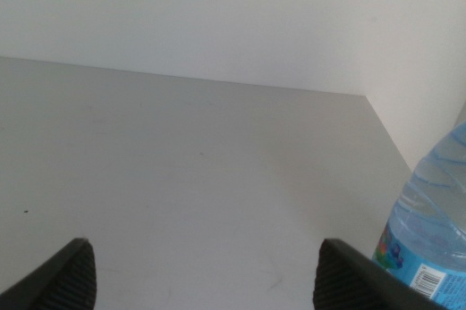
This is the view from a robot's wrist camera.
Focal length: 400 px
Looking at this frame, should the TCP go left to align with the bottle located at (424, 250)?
nope
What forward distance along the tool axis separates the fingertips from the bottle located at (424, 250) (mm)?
roughly 112 mm
